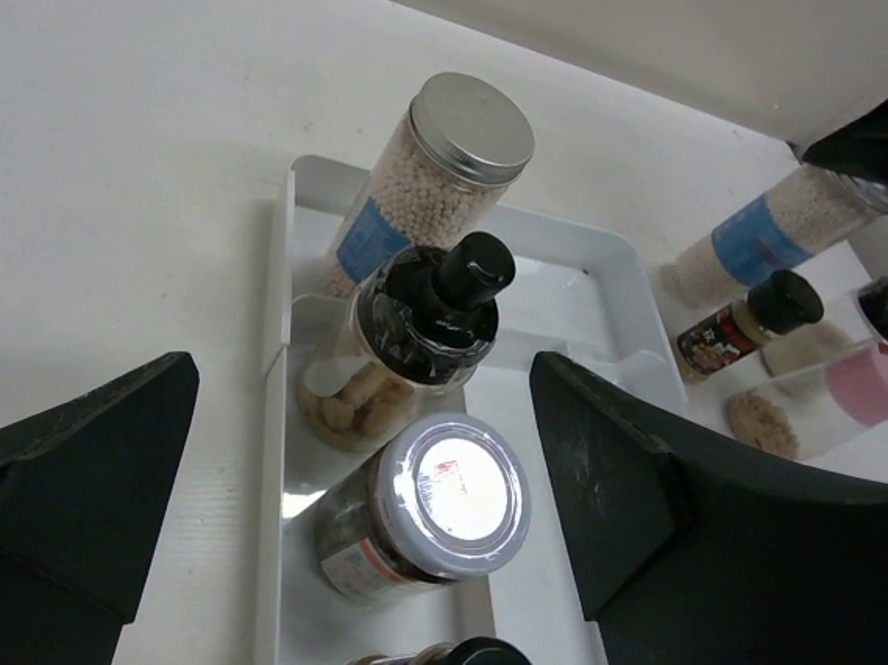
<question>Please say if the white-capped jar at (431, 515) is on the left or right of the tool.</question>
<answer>Compared with the jaws, the white-capped jar at (431, 515) is off to the right.</answer>
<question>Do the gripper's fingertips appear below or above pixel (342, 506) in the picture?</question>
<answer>In the picture, the gripper's fingertips are above pixel (342, 506).</answer>
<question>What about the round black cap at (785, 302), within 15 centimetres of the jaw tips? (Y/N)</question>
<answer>N</answer>
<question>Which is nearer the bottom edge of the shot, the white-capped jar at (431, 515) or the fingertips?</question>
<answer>The white-capped jar at (431, 515) is nearer the bottom of the shot than the fingertips.</answer>
